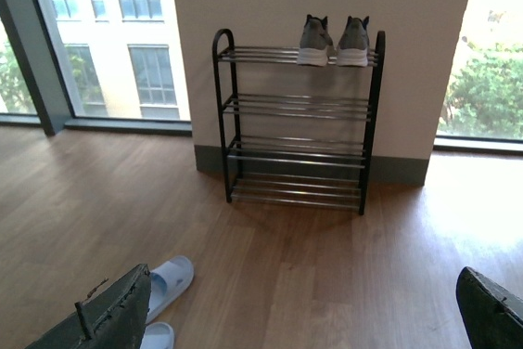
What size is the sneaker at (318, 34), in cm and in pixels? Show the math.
Physical size: about 12.1 cm
Edges: (313, 65), (322, 18)
Apparent size = sqrt((322 - 313)^2 + (65 - 18)^2) = 48 px
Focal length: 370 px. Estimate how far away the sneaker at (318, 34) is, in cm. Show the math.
Depth = focal length * physical size / apparent size = 370 * 12.1 / 48 = 93.3 cm
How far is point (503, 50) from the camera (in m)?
1.413
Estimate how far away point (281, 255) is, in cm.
100.7
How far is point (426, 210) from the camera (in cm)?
118.8
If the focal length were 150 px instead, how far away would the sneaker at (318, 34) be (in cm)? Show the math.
Depth = focal length * physical size / apparent size = 150 * 12.1 / 48 = 37.8 cm
